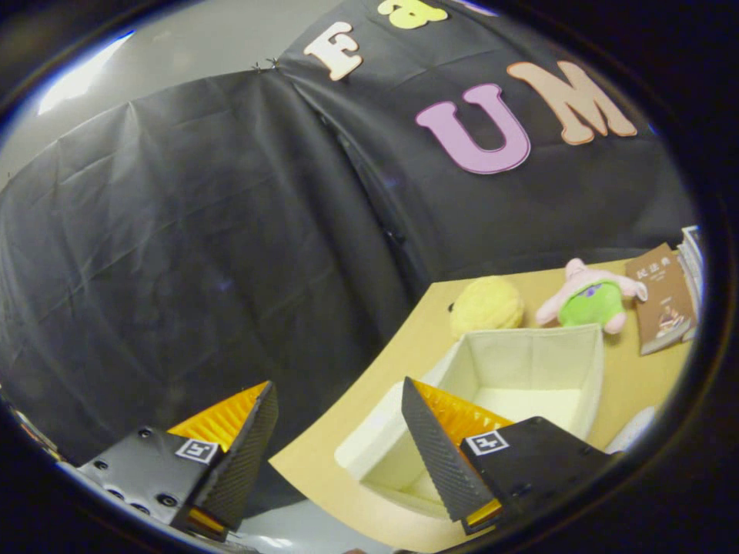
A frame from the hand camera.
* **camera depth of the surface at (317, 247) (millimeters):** 810
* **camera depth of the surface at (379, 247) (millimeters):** 935
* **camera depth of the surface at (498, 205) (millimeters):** 714
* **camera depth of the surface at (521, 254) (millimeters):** 744
